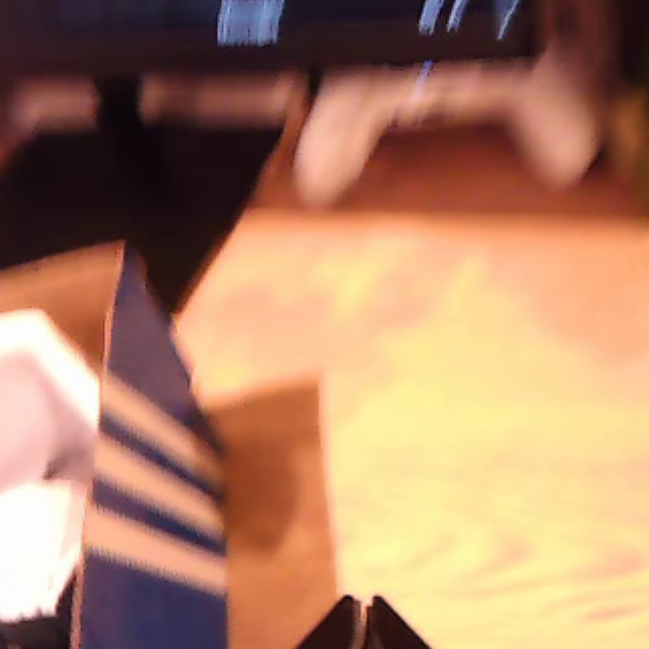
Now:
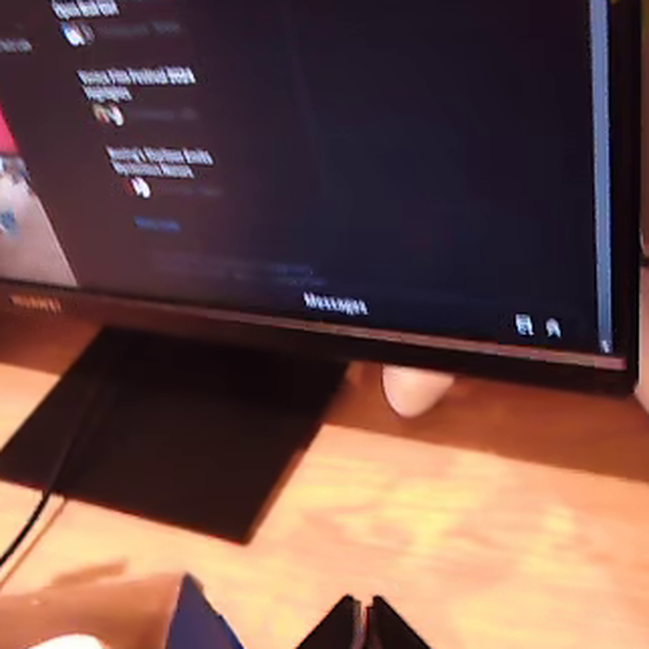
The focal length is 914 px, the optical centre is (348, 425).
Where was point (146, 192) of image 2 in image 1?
out of view
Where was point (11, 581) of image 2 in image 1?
out of view
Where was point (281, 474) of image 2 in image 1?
[204, 257]
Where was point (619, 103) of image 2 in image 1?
out of view
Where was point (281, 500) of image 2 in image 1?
[206, 280]
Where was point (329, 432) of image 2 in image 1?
[248, 220]
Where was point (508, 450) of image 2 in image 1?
[423, 215]
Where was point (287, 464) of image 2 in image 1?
[209, 249]
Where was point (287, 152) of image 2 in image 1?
out of view
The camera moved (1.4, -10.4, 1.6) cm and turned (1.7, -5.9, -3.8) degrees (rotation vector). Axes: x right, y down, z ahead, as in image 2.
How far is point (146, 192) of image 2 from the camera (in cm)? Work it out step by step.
Same point in image 1: out of view, so can't triangulate
Depth ≈ 35.5 cm
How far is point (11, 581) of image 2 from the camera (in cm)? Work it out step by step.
Same point in image 1: out of view, so can't triangulate
Depth ≈ 47.9 cm
